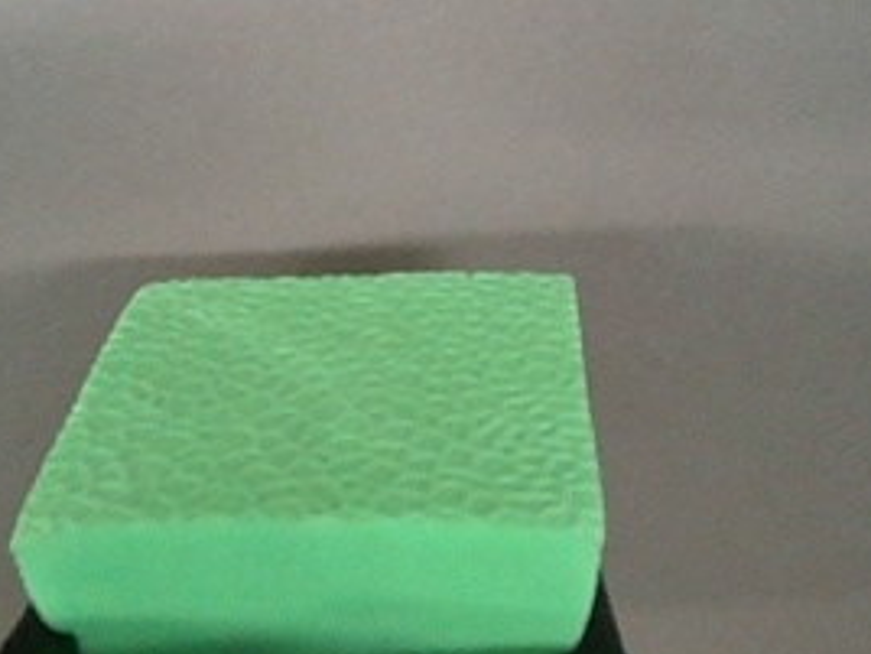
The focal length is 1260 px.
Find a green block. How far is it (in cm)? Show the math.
Pixel: (310, 528)
Edge pixels: (34, 603), (589, 603)
Size in the image = 589 - 34 = 555 px
Physical size ≈ 5.5 cm
Depth = focal length × physical size / size in the image = 1260 × 5.5 / 555 = 12.5 cm
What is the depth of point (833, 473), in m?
0.23
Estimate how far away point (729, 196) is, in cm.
21.8
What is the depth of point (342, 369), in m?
0.15
